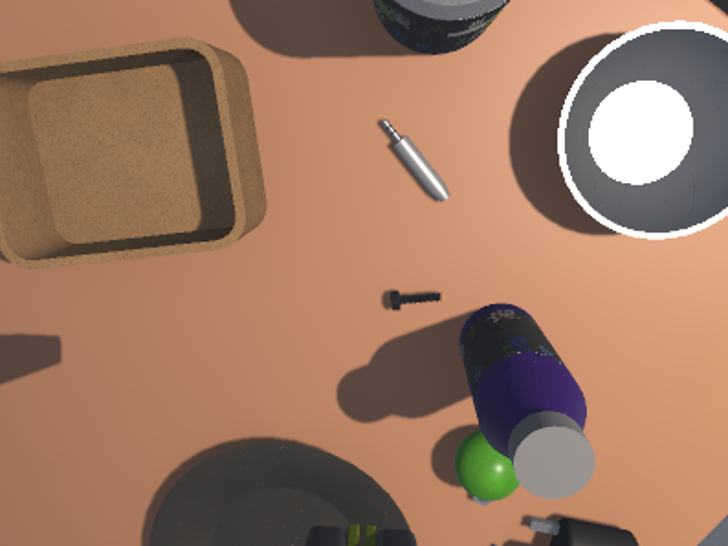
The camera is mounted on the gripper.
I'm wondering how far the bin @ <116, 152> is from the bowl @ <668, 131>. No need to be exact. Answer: around 299 millimetres
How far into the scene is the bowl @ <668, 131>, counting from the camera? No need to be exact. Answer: around 340 millimetres
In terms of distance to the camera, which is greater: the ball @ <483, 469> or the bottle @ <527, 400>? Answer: the ball
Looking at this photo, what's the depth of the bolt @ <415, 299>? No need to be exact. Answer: around 364 millimetres
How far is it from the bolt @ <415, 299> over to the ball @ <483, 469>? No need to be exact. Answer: around 101 millimetres
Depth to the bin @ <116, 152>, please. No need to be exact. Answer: around 360 millimetres
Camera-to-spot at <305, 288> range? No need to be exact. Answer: around 375 millimetres
